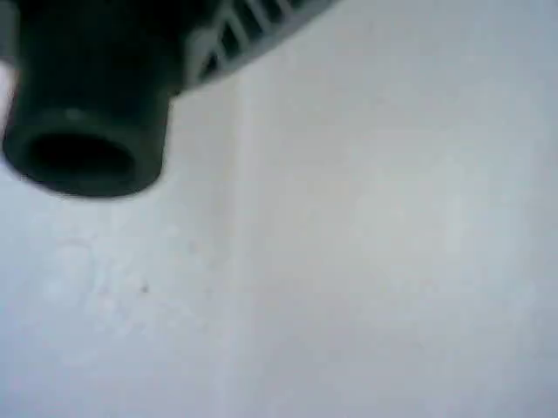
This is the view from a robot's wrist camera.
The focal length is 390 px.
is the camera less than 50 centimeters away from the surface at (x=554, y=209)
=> yes
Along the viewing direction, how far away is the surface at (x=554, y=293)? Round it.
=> 20 centimeters
